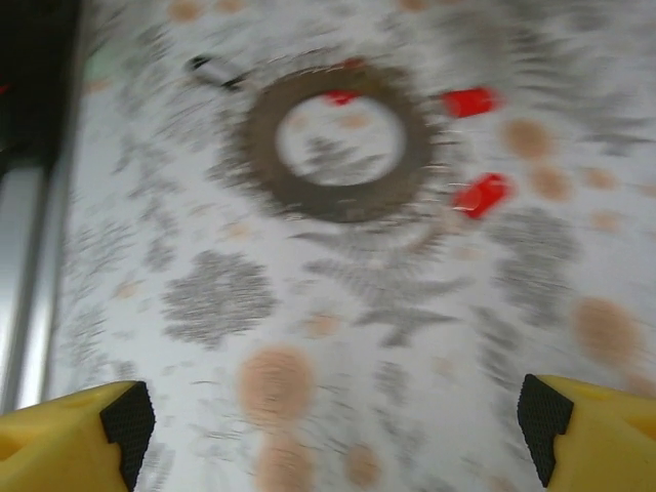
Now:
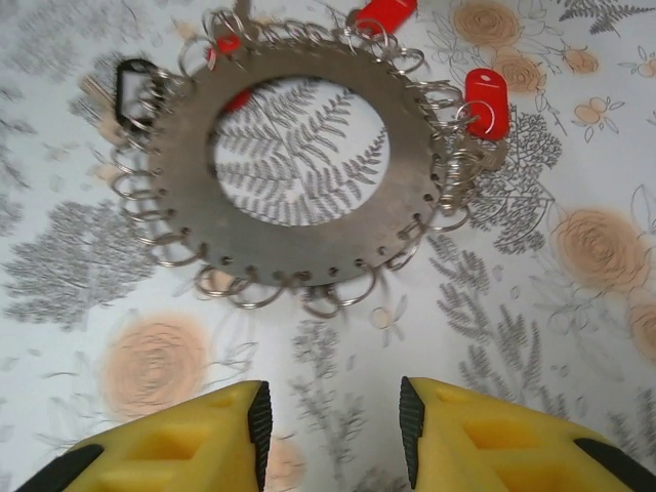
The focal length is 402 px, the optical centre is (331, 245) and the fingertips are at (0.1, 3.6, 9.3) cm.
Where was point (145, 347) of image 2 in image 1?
[267, 369]
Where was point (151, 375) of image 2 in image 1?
[272, 391]
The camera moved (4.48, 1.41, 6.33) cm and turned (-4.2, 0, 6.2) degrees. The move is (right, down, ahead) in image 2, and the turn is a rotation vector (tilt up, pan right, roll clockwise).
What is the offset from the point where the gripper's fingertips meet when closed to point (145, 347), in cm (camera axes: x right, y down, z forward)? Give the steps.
Same point in image 1: (267, 369)
Lens distortion: small
Without the rotation = (267, 369) rotated by (4.2, 0, -6.2) degrees = (280, 343)
Parallax in x = 280 - 145 = 135 px
Pixels from centre = 280 - 331 = -51 px
Depth = (focal length * move right - pixels from centre * move ahead) / parallax = (402 * 4.48 - (-51) * 6.33) / 135 = (1800.96 - (-322.83)) / 135 = 2123.79 / 135 = 15.7 cm
Right of the camera = (x - centre x) * depth / focal length = (145 - 331) * 15.7 / 402 = -7.3 cm
Down from the camera = (y - centre y) * depth / focal length = (347 - 245) * 15.7 / 402 = 4.0 cm
From the fingertips = (right, down, depth) - fingertips = (-7.3, 4.0, 15.7) - (0.1, 3.6, 9.3) = (-7.4, 0.4, 6.4) cm
If I closed now, would that point be between the fingertips? no
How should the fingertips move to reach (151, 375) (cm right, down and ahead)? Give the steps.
Same point in image 1: (272, 391)
Lens distortion: small
Without the rotation = (272, 391) rotated by (4.2, 0, -6.2) degrees = (288, 364)
Parallax in x = 288 - 151 = 137 px
Pixels from centre = 288 - 331 = -43 px
Depth = (focal length * move right - pixels from centre * move ahead) / parallax = (402 * 4.48 - (-43) * 6.33) / 137 = (1800.96 - (-272.19)) / 137 = 2073.15 / 137 = 15.1 cm
Right of the camera = (x - centre x) * depth / focal length = (151 - 331) * 15.1 / 402 = -6.8 cm
Down from the camera = (y - centre y) * depth / focal length = (375 - 245) * 15.1 / 402 = 4.9 cm
From the fingertips = (right, down, depth) - fingertips = (-6.8, 4.9, 15.1) - (0.1, 3.6, 9.3) = (-6.9, 1.3, 5.8) cm
If I closed now, would that point be between the fingertips? no
